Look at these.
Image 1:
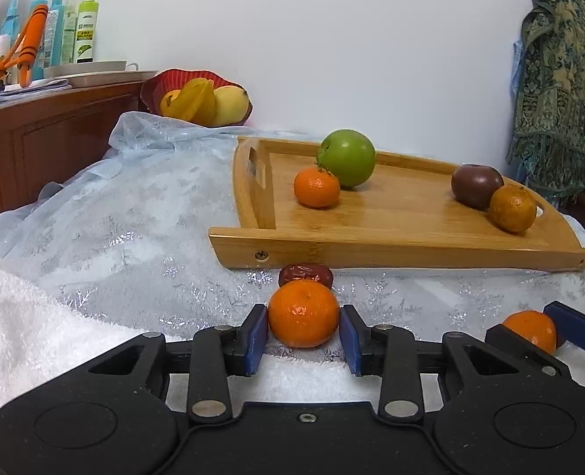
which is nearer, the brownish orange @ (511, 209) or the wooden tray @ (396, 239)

wooden tray

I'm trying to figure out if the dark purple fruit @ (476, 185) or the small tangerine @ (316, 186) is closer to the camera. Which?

small tangerine

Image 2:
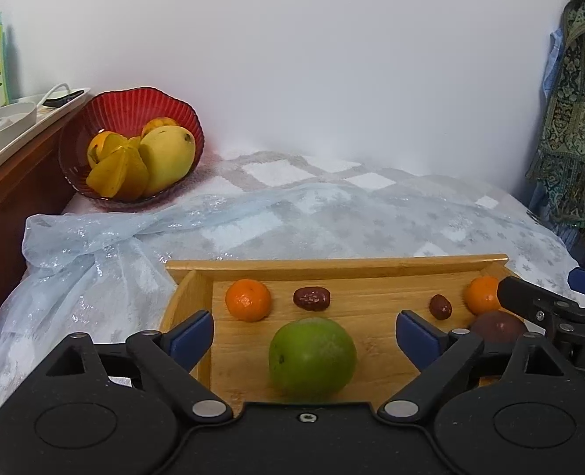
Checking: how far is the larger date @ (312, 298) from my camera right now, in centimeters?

27.6

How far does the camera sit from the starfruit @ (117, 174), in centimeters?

34.9

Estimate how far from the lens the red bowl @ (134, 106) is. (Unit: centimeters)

45.8

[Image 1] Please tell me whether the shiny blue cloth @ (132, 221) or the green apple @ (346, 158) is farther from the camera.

green apple

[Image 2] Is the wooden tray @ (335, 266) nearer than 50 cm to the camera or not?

Yes.

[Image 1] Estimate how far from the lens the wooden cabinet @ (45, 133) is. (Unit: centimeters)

29.8

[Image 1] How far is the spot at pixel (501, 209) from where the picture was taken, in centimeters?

28.3

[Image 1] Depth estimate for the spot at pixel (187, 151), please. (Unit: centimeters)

41.5

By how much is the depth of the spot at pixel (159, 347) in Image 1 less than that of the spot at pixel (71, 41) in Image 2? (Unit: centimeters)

32.9

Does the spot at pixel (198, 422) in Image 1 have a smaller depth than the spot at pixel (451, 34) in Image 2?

Yes.

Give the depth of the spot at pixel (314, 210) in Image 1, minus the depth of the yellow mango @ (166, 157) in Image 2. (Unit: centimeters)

-11.0

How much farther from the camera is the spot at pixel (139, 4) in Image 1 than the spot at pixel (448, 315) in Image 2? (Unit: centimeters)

29.3

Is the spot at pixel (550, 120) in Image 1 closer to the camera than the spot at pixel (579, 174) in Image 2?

No.

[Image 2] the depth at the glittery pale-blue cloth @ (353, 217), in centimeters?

42.5

